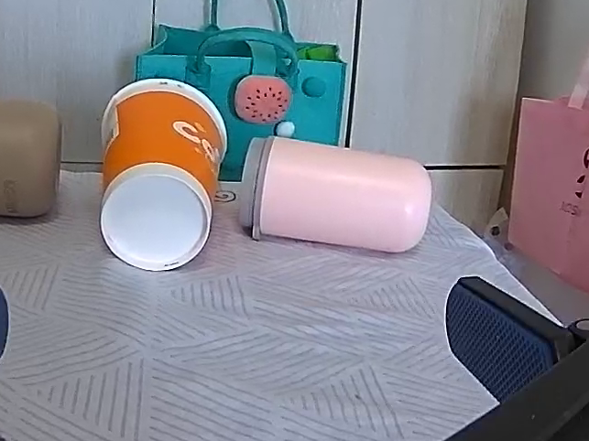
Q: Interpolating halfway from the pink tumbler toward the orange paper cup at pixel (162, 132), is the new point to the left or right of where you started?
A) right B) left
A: B
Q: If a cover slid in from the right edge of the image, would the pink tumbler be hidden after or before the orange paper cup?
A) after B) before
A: B
